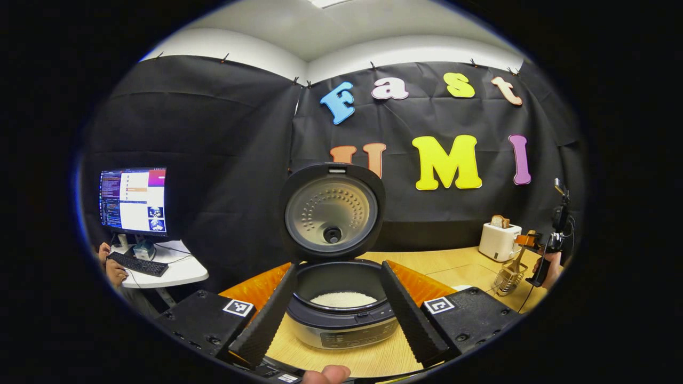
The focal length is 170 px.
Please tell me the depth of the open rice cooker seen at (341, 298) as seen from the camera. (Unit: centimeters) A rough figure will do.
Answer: Roughly 31 cm from the viewpoint.
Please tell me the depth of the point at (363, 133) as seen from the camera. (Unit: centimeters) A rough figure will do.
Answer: Roughly 86 cm from the viewpoint.
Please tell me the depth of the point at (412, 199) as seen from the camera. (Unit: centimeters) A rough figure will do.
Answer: Roughly 73 cm from the viewpoint.
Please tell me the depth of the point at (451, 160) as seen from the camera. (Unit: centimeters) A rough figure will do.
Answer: Roughly 63 cm from the viewpoint.
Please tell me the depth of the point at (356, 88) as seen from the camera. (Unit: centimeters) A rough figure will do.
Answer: Roughly 86 cm from the viewpoint.
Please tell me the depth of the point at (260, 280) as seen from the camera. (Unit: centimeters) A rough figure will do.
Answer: Roughly 10 cm from the viewpoint.
